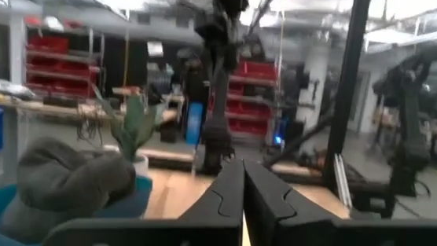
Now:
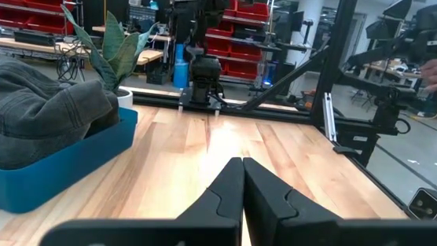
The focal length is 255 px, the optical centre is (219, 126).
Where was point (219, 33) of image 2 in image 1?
[230, 92]
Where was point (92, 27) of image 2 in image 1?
[112, 89]
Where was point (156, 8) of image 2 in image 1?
[172, 71]
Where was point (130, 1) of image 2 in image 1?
[148, 66]
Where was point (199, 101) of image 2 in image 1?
[211, 165]
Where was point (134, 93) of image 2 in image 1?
[149, 158]
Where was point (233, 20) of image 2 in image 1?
[244, 80]
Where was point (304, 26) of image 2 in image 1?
[311, 85]
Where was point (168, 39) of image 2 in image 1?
[182, 100]
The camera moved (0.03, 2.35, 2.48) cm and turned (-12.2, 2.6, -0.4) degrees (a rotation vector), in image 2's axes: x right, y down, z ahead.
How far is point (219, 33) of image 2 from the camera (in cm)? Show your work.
Match in image 1: (230, 92)
Lens distortion: small
Without the rotation = (230, 92) rotated by (12.2, -2.6, 0.4) degrees = (219, 34)
Shift in y = 34 - 33 = 1 px, too small to triangulate
Estimated depth ≈ 440.1 cm
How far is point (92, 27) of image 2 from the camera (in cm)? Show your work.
Match in image 1: (112, 89)
Lens distortion: small
Without the rotation = (112, 89) rotated by (12.2, -2.6, 0.4) degrees = (92, 29)
Shift in y = 29 - 27 = 2 px, too small to triangulate
Estimated depth ≈ 452.4 cm
